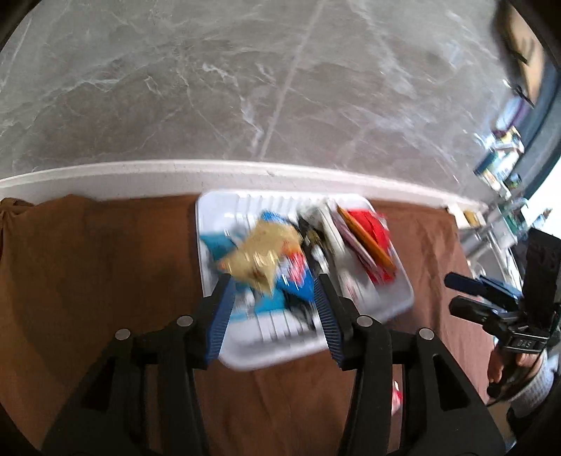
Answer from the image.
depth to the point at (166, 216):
11 inches.
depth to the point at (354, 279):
11 inches.
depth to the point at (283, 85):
8 inches.
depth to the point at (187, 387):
2 inches.
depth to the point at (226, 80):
7 inches.
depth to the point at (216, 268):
9 inches.
